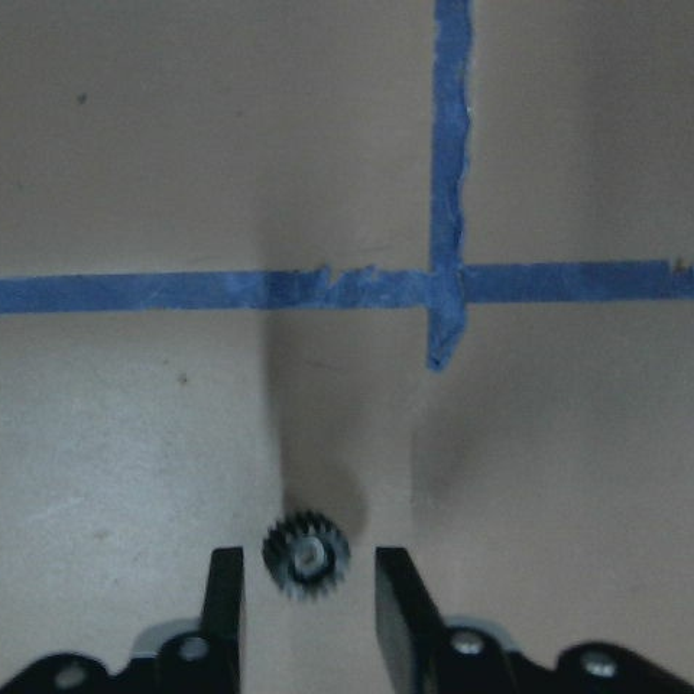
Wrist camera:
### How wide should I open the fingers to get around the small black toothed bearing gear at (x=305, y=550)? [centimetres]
About 2.2 centimetres

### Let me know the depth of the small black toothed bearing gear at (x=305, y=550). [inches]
About 7.1 inches

